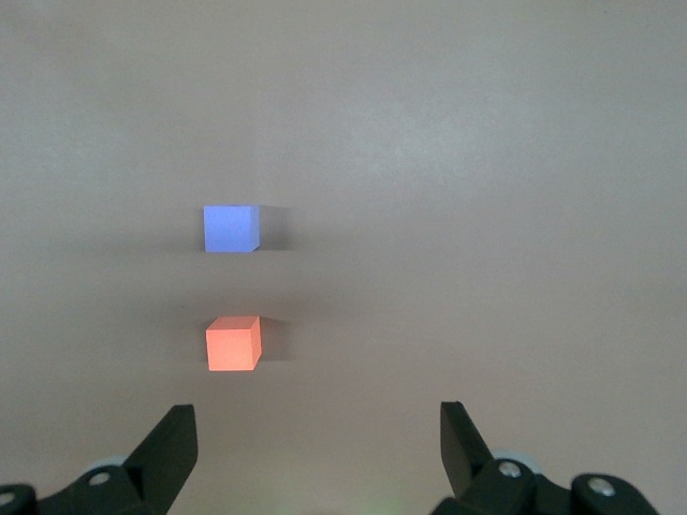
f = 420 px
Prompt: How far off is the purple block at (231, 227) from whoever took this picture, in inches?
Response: 21.2 in

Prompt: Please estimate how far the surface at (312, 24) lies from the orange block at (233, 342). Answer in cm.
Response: 43.9 cm

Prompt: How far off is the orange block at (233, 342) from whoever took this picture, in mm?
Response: 566 mm

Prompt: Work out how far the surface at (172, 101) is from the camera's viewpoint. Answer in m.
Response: 0.564 m

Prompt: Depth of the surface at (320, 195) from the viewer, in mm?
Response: 589 mm

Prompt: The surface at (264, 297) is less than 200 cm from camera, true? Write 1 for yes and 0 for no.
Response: 1

